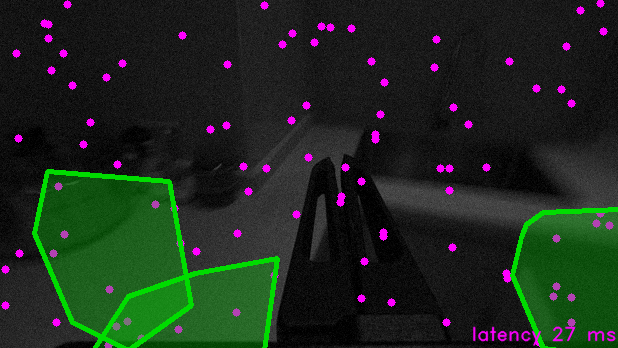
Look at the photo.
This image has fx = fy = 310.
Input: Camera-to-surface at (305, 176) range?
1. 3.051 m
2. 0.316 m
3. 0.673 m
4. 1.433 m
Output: 3
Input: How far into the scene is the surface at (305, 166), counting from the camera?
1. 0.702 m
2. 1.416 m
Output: 1
